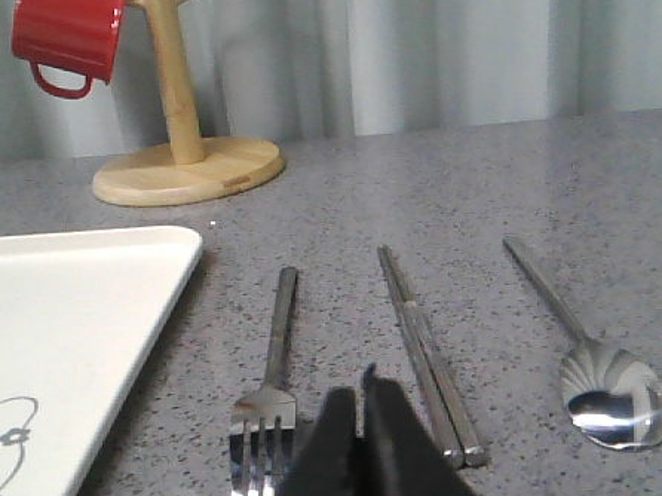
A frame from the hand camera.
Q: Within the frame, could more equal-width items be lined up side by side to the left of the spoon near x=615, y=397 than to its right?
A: Yes.
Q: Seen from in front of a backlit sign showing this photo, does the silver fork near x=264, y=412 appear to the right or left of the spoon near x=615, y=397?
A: Left.
